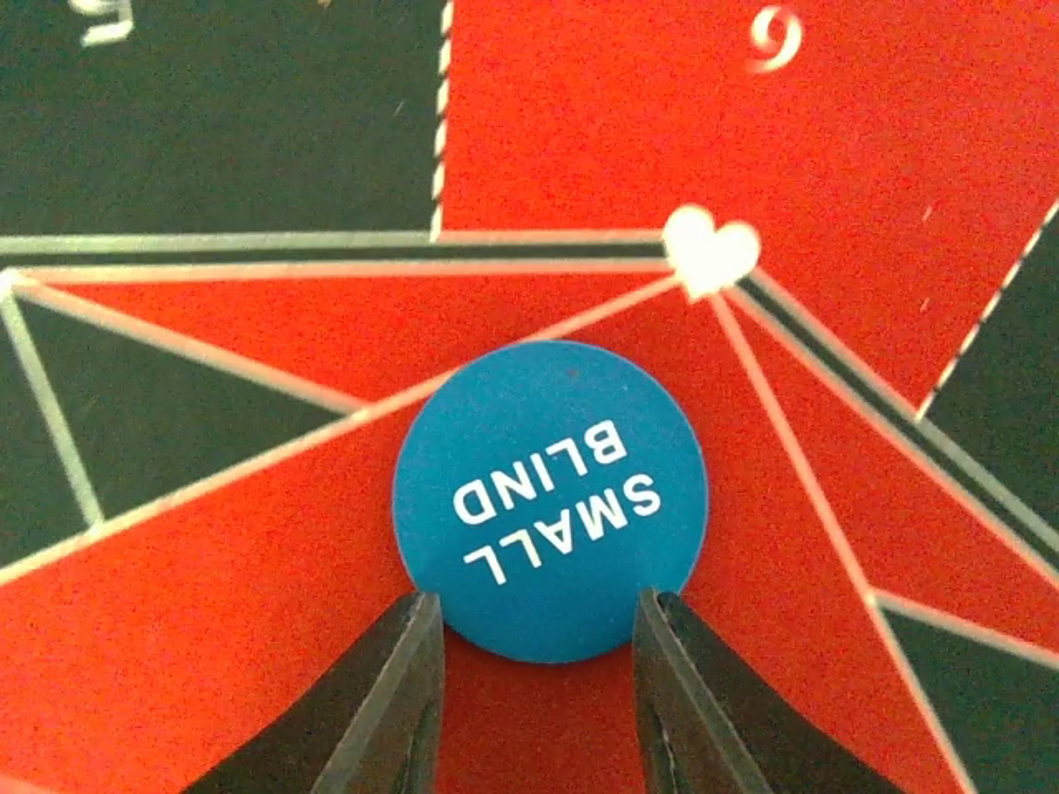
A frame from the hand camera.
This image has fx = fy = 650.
If you numbered the blue disc near 553,492 and the triangle near 159,420 from right to left, which would get number 1: the blue disc near 553,492 or the triangle near 159,420?
The blue disc.

Measuring horizontal pixel position from the image's left edge, is the blue disc near 553,492 farther from that edge than the triangle near 159,420?
Yes.

